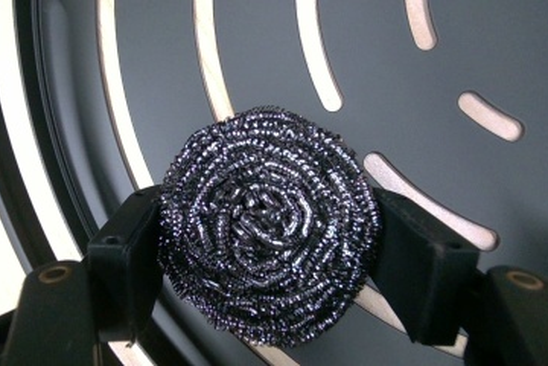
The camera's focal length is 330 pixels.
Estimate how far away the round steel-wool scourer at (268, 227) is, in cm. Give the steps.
Actual size ≈ 5.5 cm
Endpoints: (165, 176), (366, 276)
Size in the image = sqrt((366 - 165)^2 + (276 - 176)^2) = 225 px
Distance = focal length * actual size / size in the image = 330 * 5.5 / 225 = 8.1 cm
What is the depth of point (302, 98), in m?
0.129
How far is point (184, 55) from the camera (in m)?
0.132
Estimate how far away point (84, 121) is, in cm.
13.5
